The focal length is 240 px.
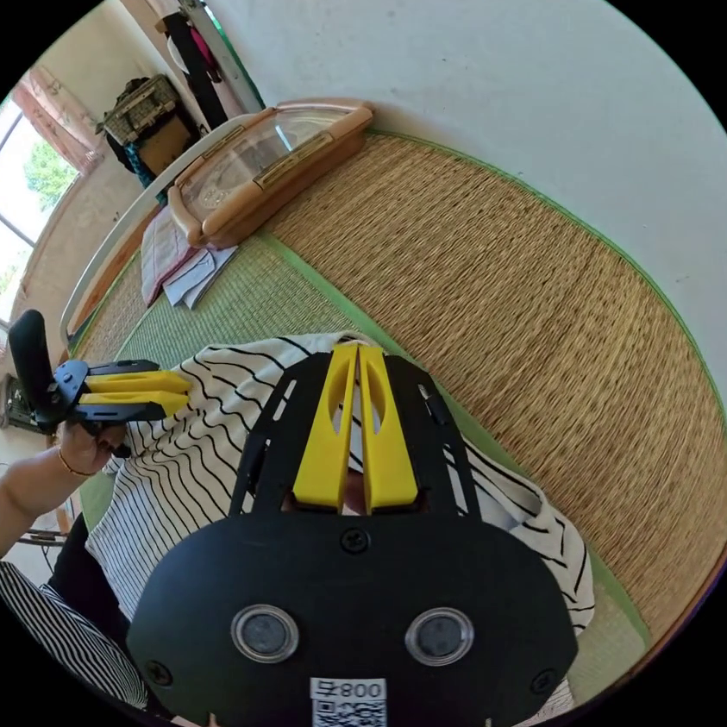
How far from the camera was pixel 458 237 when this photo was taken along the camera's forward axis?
0.203 m

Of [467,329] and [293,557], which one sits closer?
[293,557]

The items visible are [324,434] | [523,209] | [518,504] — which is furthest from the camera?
[523,209]

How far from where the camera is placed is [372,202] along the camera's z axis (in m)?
0.241

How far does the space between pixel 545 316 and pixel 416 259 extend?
0.125 meters

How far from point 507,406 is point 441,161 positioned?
0.970ft

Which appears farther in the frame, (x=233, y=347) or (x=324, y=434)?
(x=233, y=347)

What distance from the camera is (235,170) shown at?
11.61 inches

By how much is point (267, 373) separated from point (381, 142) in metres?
0.364

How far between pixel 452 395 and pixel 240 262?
0.941 feet

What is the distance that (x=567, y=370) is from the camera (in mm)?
153

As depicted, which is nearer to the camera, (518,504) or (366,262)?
(518,504)

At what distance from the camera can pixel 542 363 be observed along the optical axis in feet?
0.526

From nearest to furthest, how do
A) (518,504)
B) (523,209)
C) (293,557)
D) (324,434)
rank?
(293,557), (324,434), (518,504), (523,209)

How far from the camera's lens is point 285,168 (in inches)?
8.75

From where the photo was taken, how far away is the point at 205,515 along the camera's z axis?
7.21 inches

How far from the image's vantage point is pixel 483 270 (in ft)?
0.624

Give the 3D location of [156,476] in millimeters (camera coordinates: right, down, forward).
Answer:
(-247, 139, 207)

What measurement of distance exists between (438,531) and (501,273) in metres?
0.209

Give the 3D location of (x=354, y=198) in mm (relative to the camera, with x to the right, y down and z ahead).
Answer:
(-10, -196, 249)

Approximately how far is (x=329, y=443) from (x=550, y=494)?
0.593 feet

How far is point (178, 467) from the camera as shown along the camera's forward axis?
0.203 metres

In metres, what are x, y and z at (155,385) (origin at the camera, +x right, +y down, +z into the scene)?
(-0.209, 0.023, 0.189)
